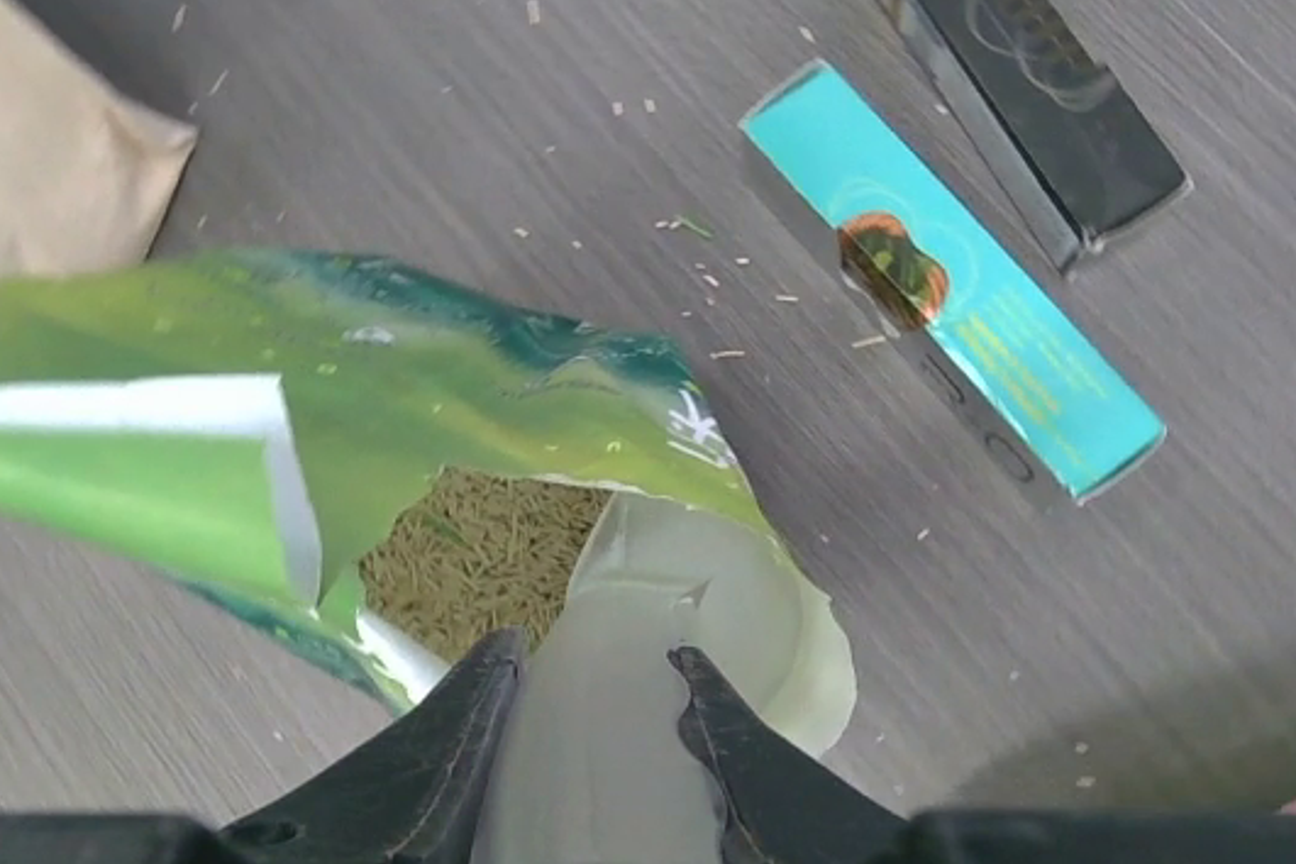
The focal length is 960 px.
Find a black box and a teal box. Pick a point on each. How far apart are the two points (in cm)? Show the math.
Black box: at (1060, 133), depth ~ 34.0 cm
Teal box: at (957, 303), depth ~ 34.3 cm
Difference in the image plane ~ 7.1 cm
Depth difference = 34.3 - 34.0 = 0.3 cm
Distance = sqrt(difference in the image plane**2 + depth difference**2) = sqrt(7.1**2 + 0.3**2) = 7.1 cm
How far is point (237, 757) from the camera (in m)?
0.426
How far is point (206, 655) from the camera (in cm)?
43.1
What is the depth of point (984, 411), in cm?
35.0
